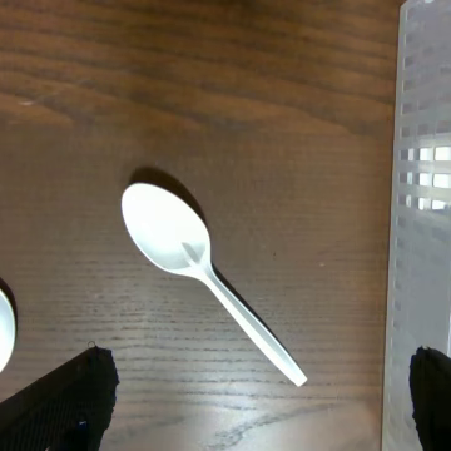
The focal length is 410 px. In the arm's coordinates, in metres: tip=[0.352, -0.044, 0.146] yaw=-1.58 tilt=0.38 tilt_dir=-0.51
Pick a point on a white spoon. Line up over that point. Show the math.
White spoon: at (207, 276)
Where the gripper would land: (207, 252)
Error right in the picture ≈ 0.000 m
Error up in the picture ≈ -0.016 m
Picture right, in the arm's axes = (cos(yaw), sin(yaw)) = (cos(-1.58), sin(-1.58)) = (-0.009, -1.000)
Picture up, in the arm's axes = (-sin(yaw), cos(yaw)) = (1.000, -0.009)
Move = error right × picture right + error up × picture up = 0.000 × (-0.009, -1.000) + (-0.016) × (1.000, -0.009) = (-0.016, 0.000) m
Goal = tip + move = (0.352, -0.044) + (-0.016, 0.000) = (0.336, -0.044) m
Distance to move = √((-0.016)² + 0.000²) = 0.016 m
Lined up to begin with (within 0.02 m)? 0.016 < 0.02, so yes
